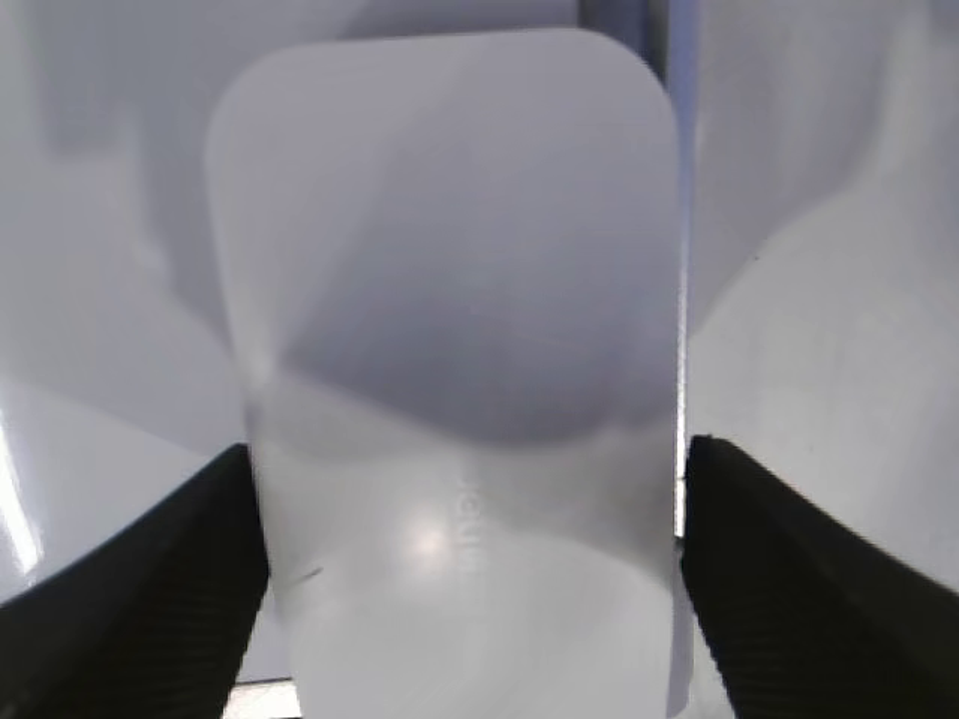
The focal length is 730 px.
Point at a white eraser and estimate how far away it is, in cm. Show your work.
Pixel: (451, 345)
Endpoints: (245, 386), (675, 371)
Apparent size = sqrt((675 - 245)^2 + (386 - 371)^2) = 430 px
Actual size: about 6.1 cm
Distance from the camera = focal length * actual size / apparent size = 730 * 6.1 / 430 = 10.4 cm
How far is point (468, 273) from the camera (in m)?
0.100
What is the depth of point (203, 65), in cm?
12.3
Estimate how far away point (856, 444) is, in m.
0.166
